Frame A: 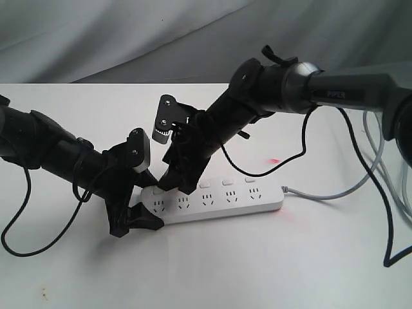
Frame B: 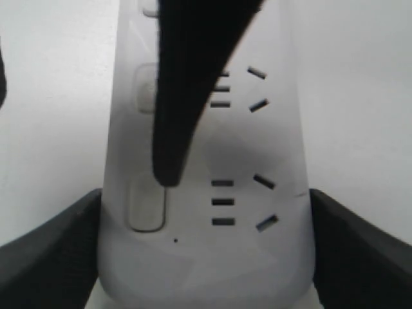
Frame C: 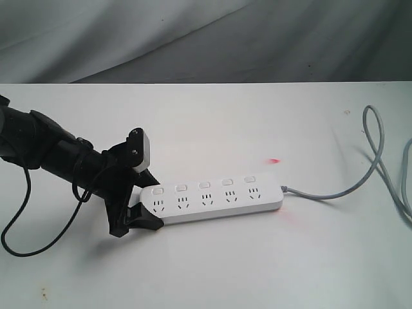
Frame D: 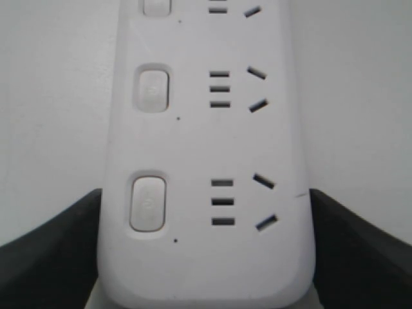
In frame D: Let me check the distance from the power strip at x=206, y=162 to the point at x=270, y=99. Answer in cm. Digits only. 3.5
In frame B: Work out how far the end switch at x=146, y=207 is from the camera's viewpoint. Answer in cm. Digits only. 10.7
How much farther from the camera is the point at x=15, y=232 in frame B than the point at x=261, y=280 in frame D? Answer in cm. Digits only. 2.7
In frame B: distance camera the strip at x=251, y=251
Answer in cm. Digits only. 10.3
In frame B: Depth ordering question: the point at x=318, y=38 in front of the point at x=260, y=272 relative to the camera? No
